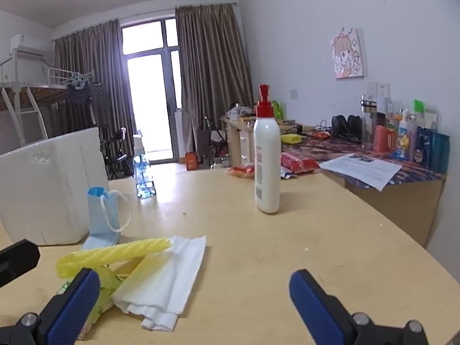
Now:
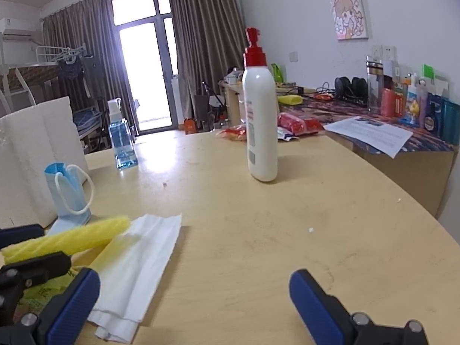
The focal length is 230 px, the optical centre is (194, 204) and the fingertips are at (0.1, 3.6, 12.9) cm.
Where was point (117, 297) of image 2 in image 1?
[160, 296]
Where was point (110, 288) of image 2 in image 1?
[154, 290]
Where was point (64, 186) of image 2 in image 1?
[107, 207]
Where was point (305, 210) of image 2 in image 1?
[302, 235]
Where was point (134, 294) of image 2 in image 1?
[173, 294]
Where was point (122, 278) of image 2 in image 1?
[163, 282]
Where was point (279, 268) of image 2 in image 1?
[282, 277]
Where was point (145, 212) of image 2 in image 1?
[172, 234]
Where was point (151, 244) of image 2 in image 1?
[182, 259]
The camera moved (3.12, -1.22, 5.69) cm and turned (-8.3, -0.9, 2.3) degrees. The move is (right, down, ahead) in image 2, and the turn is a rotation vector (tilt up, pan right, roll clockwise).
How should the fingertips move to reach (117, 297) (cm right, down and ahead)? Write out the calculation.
In image 1: (160, 296)
Lens distortion: too large to triangulate
Depth by eye ≈ 15.0 cm
Right of the camera ≈ -5.5 cm
Down from the camera ≈ 6.8 cm
Offset = (right, down, depth) − fingertips = (-5.5, 6.8, 15.0) − (0.1, 3.6, 12.9) = (-5.6, 3.2, 2.1) cm
Between the fingers? no
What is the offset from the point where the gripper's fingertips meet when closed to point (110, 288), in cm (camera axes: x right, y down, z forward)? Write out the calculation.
In image 1: (154, 290)
Lens distortion: too large to triangulate
Depth by eye ≈ 15.6 cm
Right of the camera ≈ -6.3 cm
Down from the camera ≈ 6.3 cm
Offset = (right, down, depth) − fingertips = (-6.3, 6.3, 15.6) − (0.1, 3.6, 12.9) = (-6.4, 2.7, 2.7) cm
Between the fingers? no
